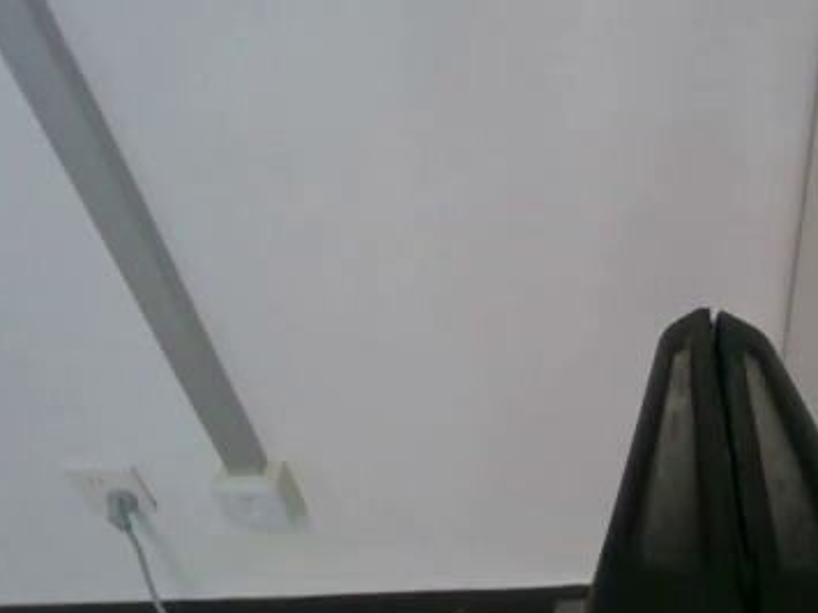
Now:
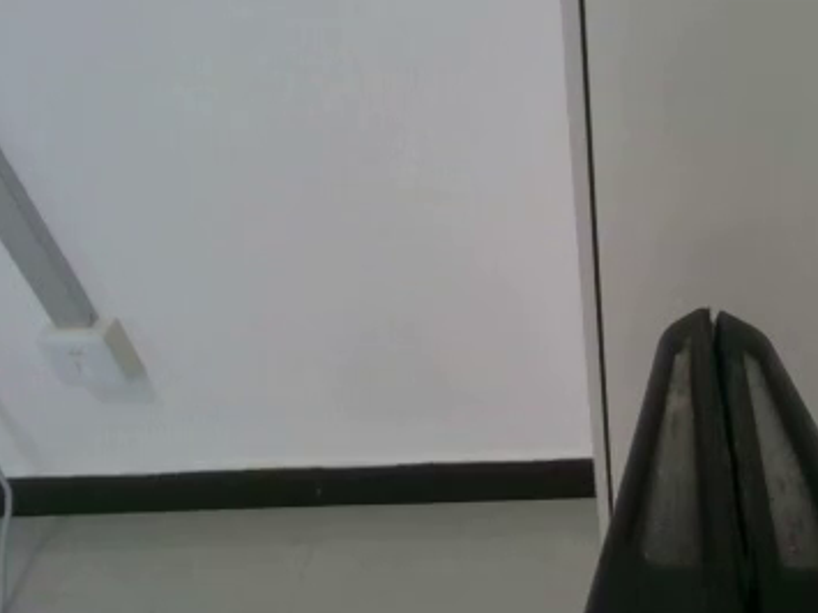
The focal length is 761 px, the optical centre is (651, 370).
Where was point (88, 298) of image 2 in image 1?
[260, 444]
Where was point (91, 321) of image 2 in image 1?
[261, 466]
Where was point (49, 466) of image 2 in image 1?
[203, 590]
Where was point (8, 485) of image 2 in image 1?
[162, 607]
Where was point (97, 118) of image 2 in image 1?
[299, 292]
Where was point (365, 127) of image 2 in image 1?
[568, 297]
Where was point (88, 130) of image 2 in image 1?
[288, 302]
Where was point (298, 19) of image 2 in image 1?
[517, 202]
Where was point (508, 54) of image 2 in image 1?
[726, 231]
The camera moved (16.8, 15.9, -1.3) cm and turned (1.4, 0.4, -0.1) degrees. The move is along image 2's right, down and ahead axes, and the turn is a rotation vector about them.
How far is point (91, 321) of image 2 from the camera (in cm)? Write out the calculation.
In image 1: (261, 466)
Lens distortion: small
With the camera's turn undone = (261, 466) rotated by (-1.4, -0.4, 0.1) degrees = (253, 485)
Parallax in y = 485 - 321 = 164 px
Pixels from centre = 485 - 370 = 115 px
Depth = (focal length * move down - pixels from centre * move ahead) / parallax = (761 * 15.9 - 115 * (-1.3)) / 164 = (12099.9 - (-149.5)) / 164 = 12249.4 / 164 = 74.7 cm
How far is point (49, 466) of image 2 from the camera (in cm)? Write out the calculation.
In image 1: (203, 590)
Lens distortion: small
With the camera's turn undone = (203, 590) rotated by (-1.4, -0.4, 0.1) degrees = (192, 610)
Parallax in y = 610 - 466 = 144 px
Pixels from centre = 610 - 370 = 240 px
Depth = (focal length * move down - pixels from centre * move ahead) / parallax = (761 * 15.9 - 240 * (-1.3)) / 144 = (12099.9 - (-312)) / 144 = 12411.9 / 144 = 86.2 cm
